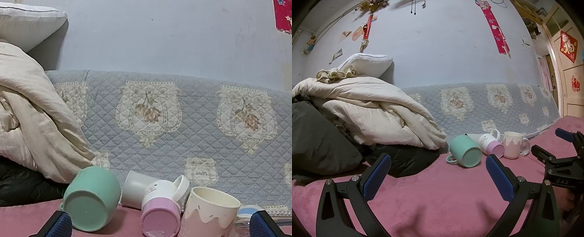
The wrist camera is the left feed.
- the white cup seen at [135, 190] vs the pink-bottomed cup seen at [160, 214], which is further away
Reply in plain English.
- In this photo, of the white cup seen at [135, 190] and the pink-bottomed cup seen at [160, 214], the more distant one is the white cup.
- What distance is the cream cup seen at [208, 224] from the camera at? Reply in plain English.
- The distance from the camera to the cream cup seen at [208, 224] is 26.4 centimeters.
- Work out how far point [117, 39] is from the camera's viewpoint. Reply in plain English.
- The distance between the lens and point [117, 39] is 75.7 centimeters.
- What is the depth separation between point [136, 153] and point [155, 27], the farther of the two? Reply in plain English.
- The distance from the camera to point [155, 27] minus the distance to point [136, 153] comes out to 15.1 centimeters.
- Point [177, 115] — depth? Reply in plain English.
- Point [177, 115] is at a depth of 60.4 centimeters.
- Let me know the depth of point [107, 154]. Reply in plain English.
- By my estimate, point [107, 154] is 59.4 centimeters from the camera.
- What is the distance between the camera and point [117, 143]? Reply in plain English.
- In this image, the depth of point [117, 143] is roughly 60.3 centimeters.
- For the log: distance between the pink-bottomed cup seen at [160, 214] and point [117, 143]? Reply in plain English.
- Measured in 3D, the distance from the pink-bottomed cup seen at [160, 214] to point [117, 143] is 32.8 centimeters.
